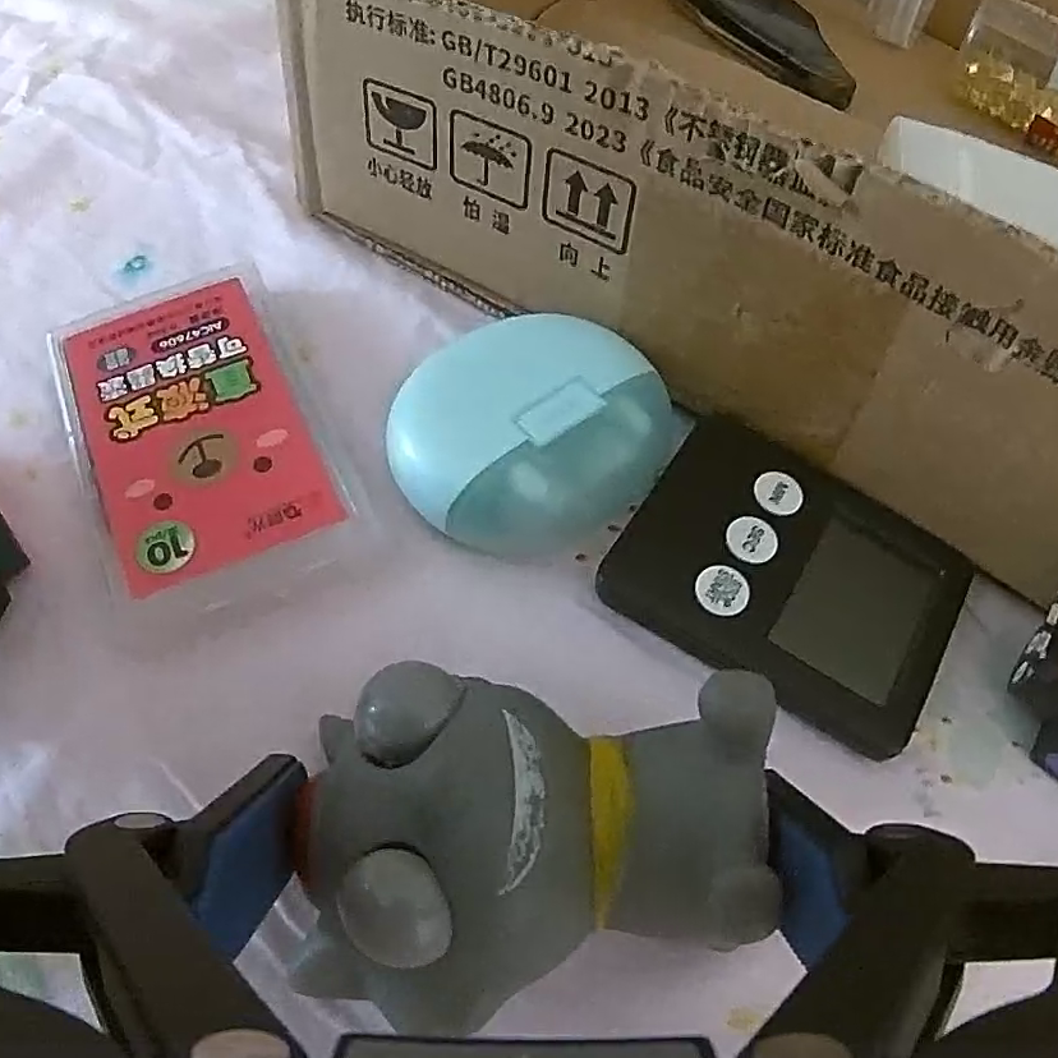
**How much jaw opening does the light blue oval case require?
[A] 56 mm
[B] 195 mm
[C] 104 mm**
[A]

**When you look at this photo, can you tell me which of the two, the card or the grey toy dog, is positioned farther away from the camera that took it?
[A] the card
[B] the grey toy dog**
[A]

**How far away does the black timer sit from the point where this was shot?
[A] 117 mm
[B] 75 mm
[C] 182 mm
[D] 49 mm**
[C]

